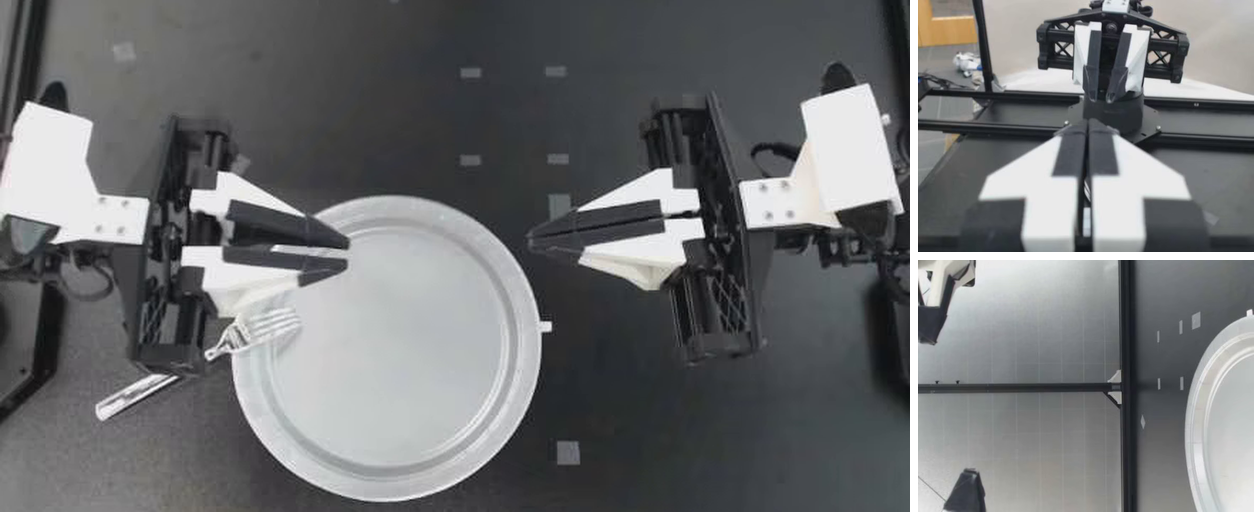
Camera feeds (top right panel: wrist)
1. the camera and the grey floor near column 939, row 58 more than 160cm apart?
yes
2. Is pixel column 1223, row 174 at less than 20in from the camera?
no
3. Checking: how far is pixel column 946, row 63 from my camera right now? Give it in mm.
3154mm
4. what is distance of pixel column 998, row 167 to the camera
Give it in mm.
617mm
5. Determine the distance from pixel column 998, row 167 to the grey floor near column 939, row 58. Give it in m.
3.057m
